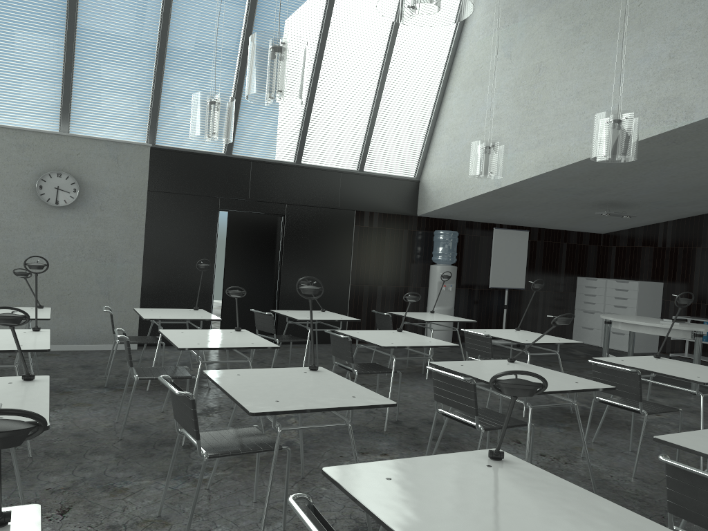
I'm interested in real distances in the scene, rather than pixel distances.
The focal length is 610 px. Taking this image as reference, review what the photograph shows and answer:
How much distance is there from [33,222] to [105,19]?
8.14ft

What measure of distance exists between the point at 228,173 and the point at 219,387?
5610mm

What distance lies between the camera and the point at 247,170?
829cm

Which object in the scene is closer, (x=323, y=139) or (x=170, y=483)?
(x=170, y=483)

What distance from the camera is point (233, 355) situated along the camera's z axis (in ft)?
24.9

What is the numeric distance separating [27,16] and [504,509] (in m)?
7.30

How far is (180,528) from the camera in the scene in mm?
2895

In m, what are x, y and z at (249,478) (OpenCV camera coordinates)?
(-0.61, 1.24, 3.57)

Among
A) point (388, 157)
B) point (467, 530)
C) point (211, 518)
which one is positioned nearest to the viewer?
point (467, 530)

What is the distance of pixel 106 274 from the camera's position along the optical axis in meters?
7.36

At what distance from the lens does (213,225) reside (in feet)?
26.7

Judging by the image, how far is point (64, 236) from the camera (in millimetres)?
7140

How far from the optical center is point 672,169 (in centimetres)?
702

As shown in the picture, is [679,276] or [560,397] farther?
[679,276]

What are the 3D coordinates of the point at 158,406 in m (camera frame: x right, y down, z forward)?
(-1.59, 1.15, 5.00)

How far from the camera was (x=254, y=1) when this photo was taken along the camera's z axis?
7591mm

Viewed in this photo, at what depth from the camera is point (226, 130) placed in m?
5.20

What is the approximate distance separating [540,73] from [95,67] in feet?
17.2

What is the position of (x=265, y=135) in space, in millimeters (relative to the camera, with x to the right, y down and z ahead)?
(-1189, -1758, 8271)

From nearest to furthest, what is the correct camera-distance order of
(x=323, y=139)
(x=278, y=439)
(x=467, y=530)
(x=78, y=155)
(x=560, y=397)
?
1. (x=467, y=530)
2. (x=278, y=439)
3. (x=560, y=397)
4. (x=78, y=155)
5. (x=323, y=139)

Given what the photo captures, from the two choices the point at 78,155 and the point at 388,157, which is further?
the point at 388,157

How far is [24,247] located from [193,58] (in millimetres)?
3003

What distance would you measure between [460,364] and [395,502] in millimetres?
2385
